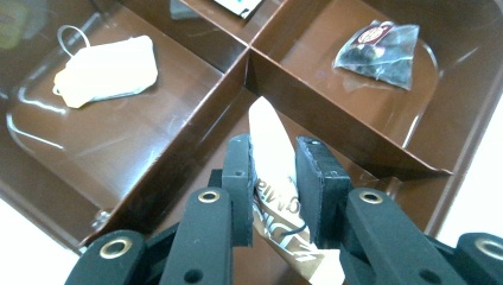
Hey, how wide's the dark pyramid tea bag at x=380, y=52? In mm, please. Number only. 49
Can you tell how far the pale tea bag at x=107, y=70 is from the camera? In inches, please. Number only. 6.8
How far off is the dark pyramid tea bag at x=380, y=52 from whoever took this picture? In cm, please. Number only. 17.8
